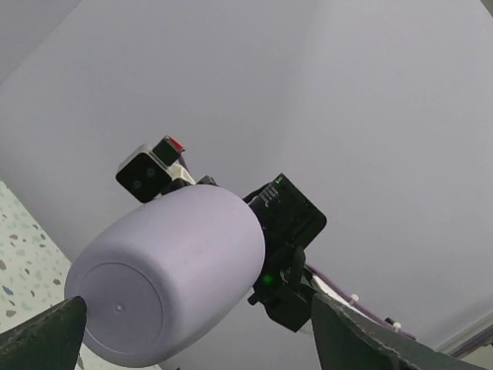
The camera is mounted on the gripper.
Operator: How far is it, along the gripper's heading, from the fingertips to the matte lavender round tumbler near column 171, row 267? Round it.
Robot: 1cm
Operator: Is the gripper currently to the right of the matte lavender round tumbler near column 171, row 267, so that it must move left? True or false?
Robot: True
